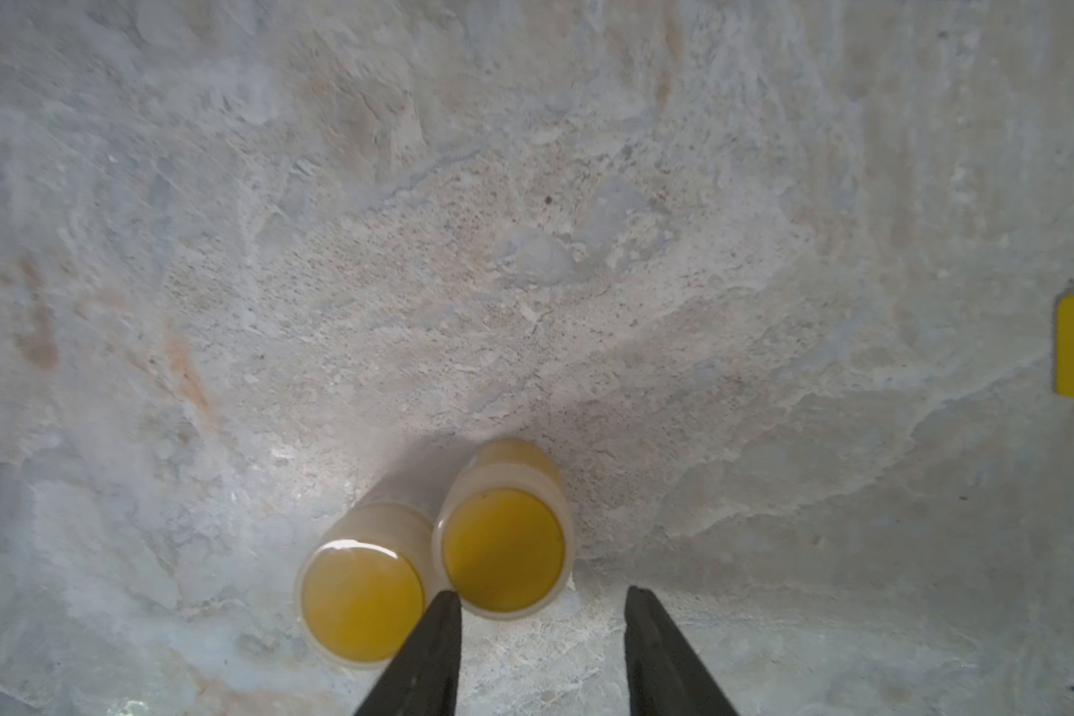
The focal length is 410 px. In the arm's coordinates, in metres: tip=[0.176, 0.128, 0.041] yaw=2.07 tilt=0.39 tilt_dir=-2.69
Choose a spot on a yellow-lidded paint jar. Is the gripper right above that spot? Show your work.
Yellow-lidded paint jar: pixel (502, 539)
Going straight down, the gripper lands at: (546, 593)
Offset right in the image: about -0.011 m
Offset up in the image: about 0.013 m
Image right, in the arm's axes = (cos(yaw), sin(yaw)) = (cos(2.07), sin(2.07)) = (-0.479, 0.878)
Image up, in the arm's axes = (-sin(yaw), cos(yaw)) = (-0.878, -0.479)
Move = offset right * image right + offset up * image up = -0.011 * (-0.479, 0.878) + 0.013 * (-0.878, -0.479) = (-0.006, -0.016) m
Goal = tip + move = (0.176, 0.128) + (-0.006, -0.016) = (0.170, 0.112) m
Distance to move = sqrt((-0.006)^2 + (-0.016)^2) = 0.017 m
Lined up (within 0.02 m)? 0.017 < 0.02, so yes
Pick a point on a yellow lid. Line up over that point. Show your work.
Yellow lid: pixel (361, 593)
Going straight down, the gripper lands at: (546, 593)
Offset right in the image: about -0.045 m
Offset up in the image: about 0.001 m
Image right, in the arm's axes = (cos(yaw), sin(yaw)) = (cos(2.07), sin(2.07)) = (-0.479, 0.878)
Image up, in the arm's axes = (-sin(yaw), cos(yaw)) = (-0.878, -0.479)
Move = offset right * image right + offset up * image up = -0.045 * (-0.479, 0.878) + 0.001 * (-0.878, -0.479) = (0.021, -0.040) m
Goal = tip + move = (0.176, 0.128) + (0.021, -0.040) = (0.197, 0.088) m
Distance to move = sqrt(0.021^2 + (-0.040)^2) = 0.045 m
Lined up already (within 0.02 m)? 0.045 >= 0.02, so no
